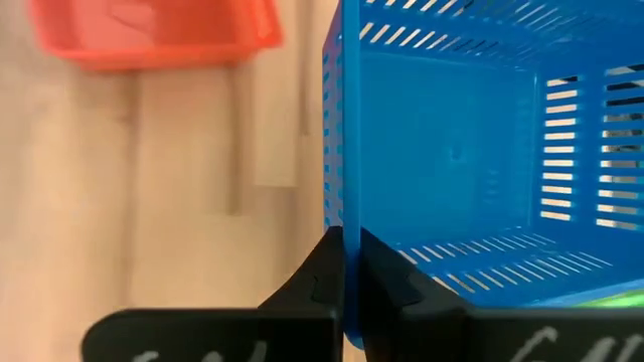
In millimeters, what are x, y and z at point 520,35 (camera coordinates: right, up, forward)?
(120, 89, 197)

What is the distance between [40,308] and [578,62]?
0.410 m

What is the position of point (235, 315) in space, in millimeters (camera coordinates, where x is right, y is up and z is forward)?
(-9, -14, 35)

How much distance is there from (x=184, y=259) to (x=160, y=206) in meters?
0.046

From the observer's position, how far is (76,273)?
0.227m

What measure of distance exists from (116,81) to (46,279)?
148mm

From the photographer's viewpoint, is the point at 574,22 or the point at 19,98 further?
the point at 19,98

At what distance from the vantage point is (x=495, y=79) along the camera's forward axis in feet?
0.777

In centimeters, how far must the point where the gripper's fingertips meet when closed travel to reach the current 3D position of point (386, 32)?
12.9

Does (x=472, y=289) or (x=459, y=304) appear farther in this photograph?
(x=472, y=289)

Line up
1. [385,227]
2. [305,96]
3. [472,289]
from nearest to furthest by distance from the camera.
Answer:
[472,289], [385,227], [305,96]

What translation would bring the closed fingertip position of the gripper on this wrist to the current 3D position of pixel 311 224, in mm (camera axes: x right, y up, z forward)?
(-21, -22, 204)

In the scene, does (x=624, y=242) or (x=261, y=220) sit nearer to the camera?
(x=624, y=242)

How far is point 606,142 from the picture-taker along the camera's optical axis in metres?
0.228

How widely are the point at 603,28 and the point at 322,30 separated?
229 millimetres

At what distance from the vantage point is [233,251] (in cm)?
27.8

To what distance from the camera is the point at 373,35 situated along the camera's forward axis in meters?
0.185

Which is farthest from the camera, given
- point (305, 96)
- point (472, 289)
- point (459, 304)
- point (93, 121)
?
point (305, 96)

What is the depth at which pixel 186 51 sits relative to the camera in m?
0.236

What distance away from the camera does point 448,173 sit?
0.747 ft

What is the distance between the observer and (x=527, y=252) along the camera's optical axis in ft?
0.708

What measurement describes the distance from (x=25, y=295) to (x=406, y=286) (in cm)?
26.3

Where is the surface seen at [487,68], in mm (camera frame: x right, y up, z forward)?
(119, 82, 233)

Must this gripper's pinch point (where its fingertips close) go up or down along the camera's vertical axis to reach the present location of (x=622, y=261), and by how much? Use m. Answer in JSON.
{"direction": "down", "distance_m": 0.030}

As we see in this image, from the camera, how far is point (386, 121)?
0.206 m

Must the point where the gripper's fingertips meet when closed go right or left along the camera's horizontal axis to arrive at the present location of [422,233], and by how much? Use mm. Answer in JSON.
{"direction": "right", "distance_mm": 58}

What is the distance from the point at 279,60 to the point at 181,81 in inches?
3.64
